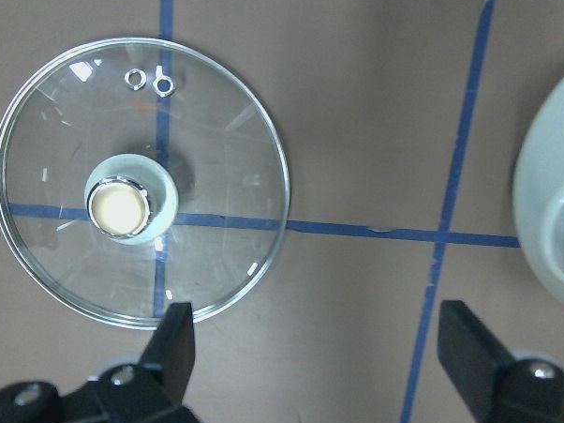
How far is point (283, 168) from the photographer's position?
35.5cm

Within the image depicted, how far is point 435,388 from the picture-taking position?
1.368 feet

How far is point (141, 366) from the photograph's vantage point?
0.108 m

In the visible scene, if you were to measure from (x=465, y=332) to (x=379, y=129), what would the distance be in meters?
0.250

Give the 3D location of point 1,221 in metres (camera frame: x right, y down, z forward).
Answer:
(-0.228, 0.008, 0.356)

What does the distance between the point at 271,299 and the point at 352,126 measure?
0.165 meters

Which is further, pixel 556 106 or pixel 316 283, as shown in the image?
pixel 316 283

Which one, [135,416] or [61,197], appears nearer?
[135,416]

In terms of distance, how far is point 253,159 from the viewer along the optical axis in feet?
1.166

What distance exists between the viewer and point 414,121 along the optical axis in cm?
35.1

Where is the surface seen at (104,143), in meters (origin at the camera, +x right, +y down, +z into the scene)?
(-0.141, -0.055, 0.349)

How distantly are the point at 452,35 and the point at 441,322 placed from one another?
0.879ft

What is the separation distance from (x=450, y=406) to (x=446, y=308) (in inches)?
13.48

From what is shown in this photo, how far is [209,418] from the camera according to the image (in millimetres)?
420

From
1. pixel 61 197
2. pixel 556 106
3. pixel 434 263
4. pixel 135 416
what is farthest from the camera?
pixel 434 263

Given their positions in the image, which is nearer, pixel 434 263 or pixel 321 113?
pixel 321 113

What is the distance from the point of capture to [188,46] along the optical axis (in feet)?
1.089

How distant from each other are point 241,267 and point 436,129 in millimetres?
198

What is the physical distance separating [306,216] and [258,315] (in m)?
0.101

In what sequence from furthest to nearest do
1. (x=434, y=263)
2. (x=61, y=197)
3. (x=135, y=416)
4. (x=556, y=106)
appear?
(x=434, y=263), (x=61, y=197), (x=556, y=106), (x=135, y=416)

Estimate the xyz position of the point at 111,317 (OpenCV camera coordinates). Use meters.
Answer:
(-0.150, 0.093, 0.388)

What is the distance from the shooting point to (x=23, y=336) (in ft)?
1.287

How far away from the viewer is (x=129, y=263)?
1.234ft
